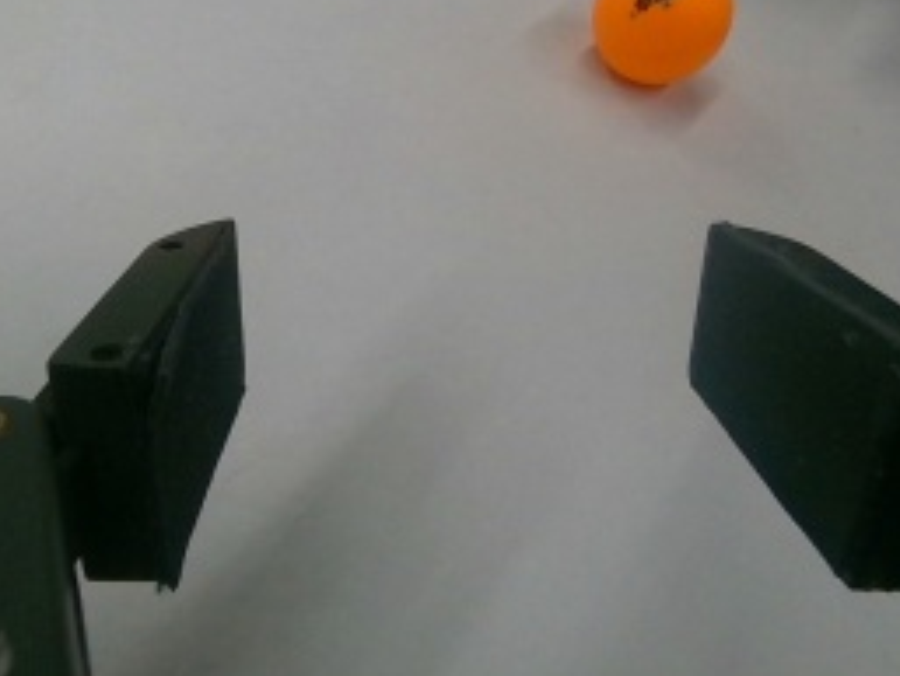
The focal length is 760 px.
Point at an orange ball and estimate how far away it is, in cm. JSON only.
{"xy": [663, 5], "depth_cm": 20.9}
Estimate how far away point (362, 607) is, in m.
0.131
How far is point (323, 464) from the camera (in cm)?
14.6
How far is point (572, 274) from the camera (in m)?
0.185
